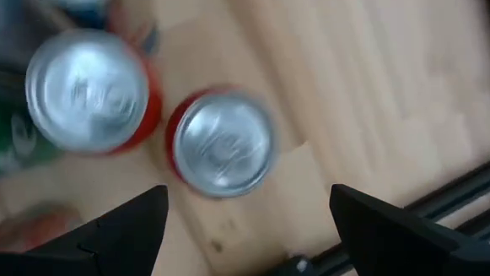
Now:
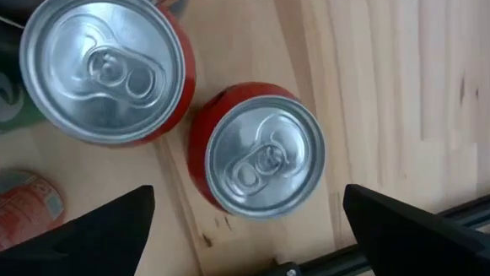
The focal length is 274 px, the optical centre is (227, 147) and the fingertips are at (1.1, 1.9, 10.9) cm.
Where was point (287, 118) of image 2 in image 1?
[238, 108]
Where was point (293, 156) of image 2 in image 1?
[250, 137]
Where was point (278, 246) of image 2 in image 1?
[285, 241]
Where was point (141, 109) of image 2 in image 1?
[119, 121]
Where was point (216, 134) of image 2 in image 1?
[182, 130]
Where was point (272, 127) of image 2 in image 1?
[227, 117]
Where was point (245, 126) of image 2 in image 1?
[205, 120]
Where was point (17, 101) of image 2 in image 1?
[31, 139]
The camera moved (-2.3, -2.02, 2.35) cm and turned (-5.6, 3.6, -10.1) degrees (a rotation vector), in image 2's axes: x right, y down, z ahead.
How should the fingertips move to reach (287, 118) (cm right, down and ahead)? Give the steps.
Same point in image 1: (238, 108)
Lens distortion: small
Corrected for the turn = (238, 108) rotated by (5.6, -3.6, 10.1) degrees = (230, 81)
Shift in x = 230 - 287 = -57 px
Pixels from centre = 230 - 227 = 3 px
Depth = (focal length · move right - pixels from centre · move ahead) / shift = (274 · (-2.3) - 3 · 2.35) / (-57) = (-630.2 - 7.05) / (-57) = -637.25 / (-57) = 11.2 cm
Right of the camera = (x - centre x) · depth / focal length = (287 - 227) · 11.2 / 274 = 2.5 cm
Down from the camera = (y - centre y) · depth / focal length = (118 - 147) · 11.2 / 274 = -1.2 cm
From the fingertips = (right, down, depth) - fingertips = (2.5, -1.2, 11.2) - (1.1, 1.9, 10.9) = (1.4, -3.1, 0.3) cm
Is that point where the fingertips would close? no
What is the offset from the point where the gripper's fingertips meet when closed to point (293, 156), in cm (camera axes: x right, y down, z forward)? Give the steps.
Same point in image 1: (250, 137)
Lens distortion: small
Corrected for the turn = (250, 137) rotated by (5.6, -3.6, 10.1) degrees = (237, 113)
Shift in x = 237 - 293 = -56 px
Pixels from centre = 237 - 227 = 10 px
Depth = (focal length · move right - pixels from centre · move ahead) / shift = (274 · (-2.3) - 10 · 2.35) / (-56) = (-630.2 - 23.5) / (-56) = -653.7 / (-56) = 11.7 cm
Right of the camera = (x - centre x) · depth / focal length = (293 - 227) · 11.7 / 274 = 2.8 cm
Down from the camera = (y - centre y) · depth / focal length = (156 - 147) · 11.7 / 274 = 0.4 cm
From the fingertips = (right, down, depth) - fingertips = (2.8, 0.4, 11.7) - (1.1, 1.9, 10.9) = (1.7, -1.5, 0.8) cm
Is that point where the fingertips would close? maybe
